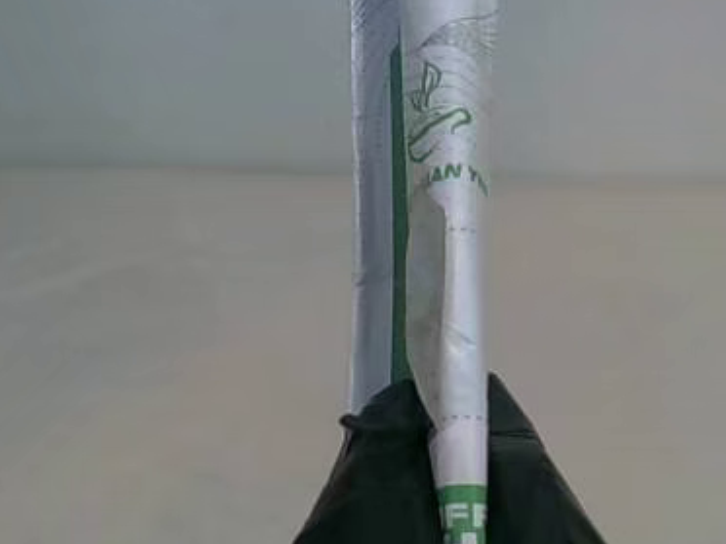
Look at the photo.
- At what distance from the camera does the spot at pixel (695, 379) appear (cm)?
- about 53.9 centimeters
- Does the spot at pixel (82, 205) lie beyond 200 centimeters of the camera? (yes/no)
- no
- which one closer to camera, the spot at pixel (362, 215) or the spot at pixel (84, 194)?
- the spot at pixel (362, 215)
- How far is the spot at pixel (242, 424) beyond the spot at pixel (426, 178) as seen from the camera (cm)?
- about 40.5 centimeters
